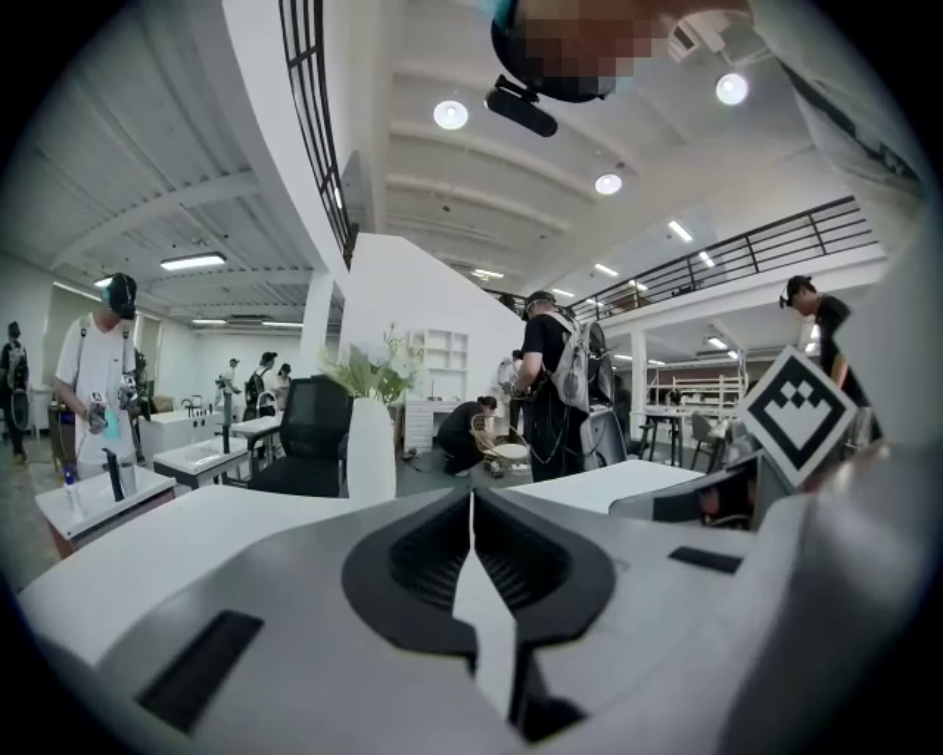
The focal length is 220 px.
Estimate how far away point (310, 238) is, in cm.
179.7
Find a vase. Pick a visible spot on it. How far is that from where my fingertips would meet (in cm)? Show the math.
Where the fingertips would meet: pixel (484, 478), depth ≈ 11.0 cm
Vase: pixel (367, 451), depth ≈ 30.4 cm
Ahead = object depth − fingertip depth = 30.4 − 11.0 = 19.4 cm
Right of the fingertips ≈ -15.9 cm
Down from the fingertips ≈ 5.9 cm
Distance = √(ahead² + right² + down²) = √(19.4² + (-15.9)² + 5.9²) = 25.8 cm
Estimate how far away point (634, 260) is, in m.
6.268
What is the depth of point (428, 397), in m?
3.640
